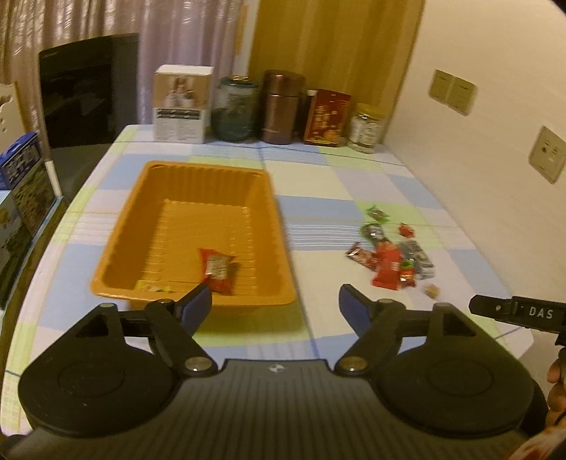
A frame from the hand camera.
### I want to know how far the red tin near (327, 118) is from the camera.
68.6 centimeters

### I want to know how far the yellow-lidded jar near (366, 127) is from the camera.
71.7 centimeters

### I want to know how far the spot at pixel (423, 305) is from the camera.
35.0 centimeters

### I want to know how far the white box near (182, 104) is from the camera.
55.1 centimeters

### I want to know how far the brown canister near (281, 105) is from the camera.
63.6 centimeters

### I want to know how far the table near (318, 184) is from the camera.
57.3 centimeters

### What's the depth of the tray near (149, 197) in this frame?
37.5 centimeters

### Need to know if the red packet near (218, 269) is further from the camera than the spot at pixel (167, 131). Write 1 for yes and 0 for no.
0

